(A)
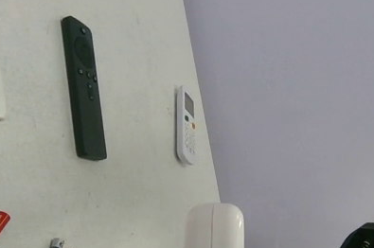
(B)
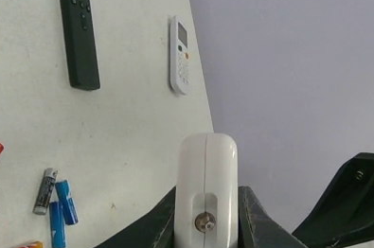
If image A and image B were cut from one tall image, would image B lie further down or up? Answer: Down.
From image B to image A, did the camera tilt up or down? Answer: Up.
